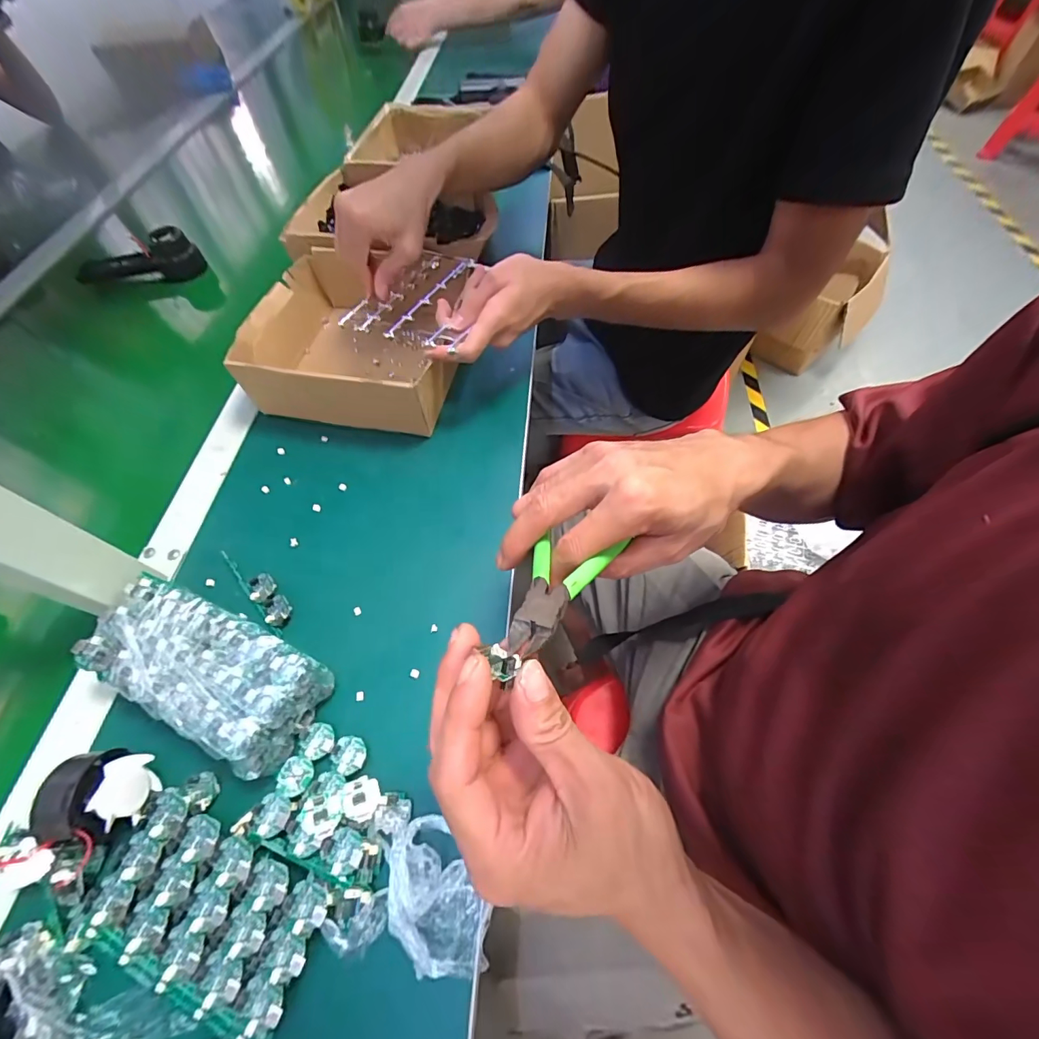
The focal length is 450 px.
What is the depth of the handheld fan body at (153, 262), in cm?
64.4
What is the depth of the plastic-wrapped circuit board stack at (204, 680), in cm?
33.2
